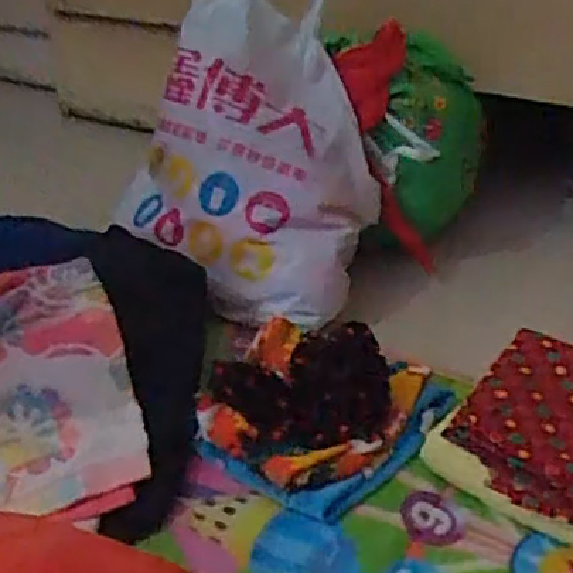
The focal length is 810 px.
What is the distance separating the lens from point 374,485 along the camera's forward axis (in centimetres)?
69.5

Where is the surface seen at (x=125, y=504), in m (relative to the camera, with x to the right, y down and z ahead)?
(-0.127, 0.171, 0.647)

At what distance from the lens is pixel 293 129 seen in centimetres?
88.3

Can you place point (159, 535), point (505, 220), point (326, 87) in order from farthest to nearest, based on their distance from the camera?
point (505, 220) > point (326, 87) > point (159, 535)

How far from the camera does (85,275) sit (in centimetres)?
73.8

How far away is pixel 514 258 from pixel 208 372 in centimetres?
66.9

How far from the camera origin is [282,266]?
2.879 feet

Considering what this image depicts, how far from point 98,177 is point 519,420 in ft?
3.44

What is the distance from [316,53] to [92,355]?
0.42 m

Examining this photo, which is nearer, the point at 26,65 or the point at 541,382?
the point at 541,382

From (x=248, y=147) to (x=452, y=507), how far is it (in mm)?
412

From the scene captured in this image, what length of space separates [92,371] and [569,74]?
66.0 cm

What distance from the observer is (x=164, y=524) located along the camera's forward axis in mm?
661

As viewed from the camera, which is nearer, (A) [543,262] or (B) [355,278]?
(B) [355,278]

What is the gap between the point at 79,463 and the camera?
65.4 centimetres

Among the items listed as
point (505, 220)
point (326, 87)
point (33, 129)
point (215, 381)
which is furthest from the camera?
point (33, 129)

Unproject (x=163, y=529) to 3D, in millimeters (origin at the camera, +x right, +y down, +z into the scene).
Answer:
(-98, 193, 655)

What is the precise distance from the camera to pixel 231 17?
863 mm

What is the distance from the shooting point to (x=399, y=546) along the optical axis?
65.1 centimetres

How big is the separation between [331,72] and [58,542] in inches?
24.52

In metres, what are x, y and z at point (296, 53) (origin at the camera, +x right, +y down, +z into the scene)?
(0.011, -0.259, 0.890)

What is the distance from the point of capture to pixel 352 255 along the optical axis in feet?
3.03
